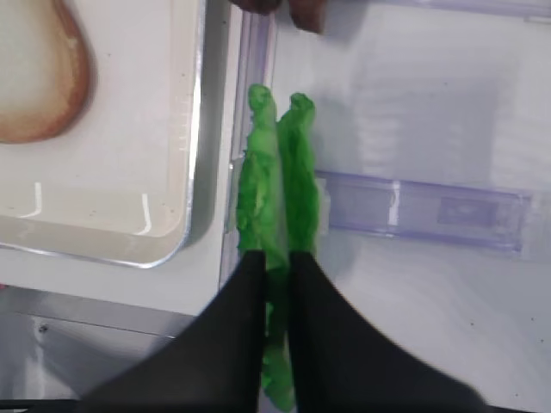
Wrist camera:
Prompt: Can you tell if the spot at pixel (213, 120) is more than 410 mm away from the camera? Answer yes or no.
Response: no

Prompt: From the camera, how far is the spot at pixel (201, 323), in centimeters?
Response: 8.1 cm

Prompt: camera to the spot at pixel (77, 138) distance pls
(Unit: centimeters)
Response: 25.2 cm

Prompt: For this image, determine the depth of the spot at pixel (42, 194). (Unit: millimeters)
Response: 261 mm

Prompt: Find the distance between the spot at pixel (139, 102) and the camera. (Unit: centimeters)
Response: 24.5 cm

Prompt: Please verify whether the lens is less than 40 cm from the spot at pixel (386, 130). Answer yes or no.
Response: yes

